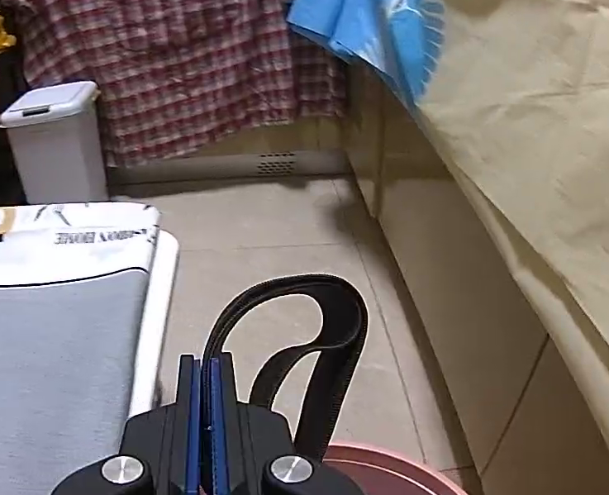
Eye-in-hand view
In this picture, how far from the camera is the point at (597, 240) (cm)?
24.5cm
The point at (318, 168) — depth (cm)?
138.0cm
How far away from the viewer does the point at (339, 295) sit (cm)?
14.7cm
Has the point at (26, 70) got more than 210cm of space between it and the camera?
No
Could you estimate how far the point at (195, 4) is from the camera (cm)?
107.3cm
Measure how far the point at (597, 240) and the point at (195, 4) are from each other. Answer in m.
1.079m
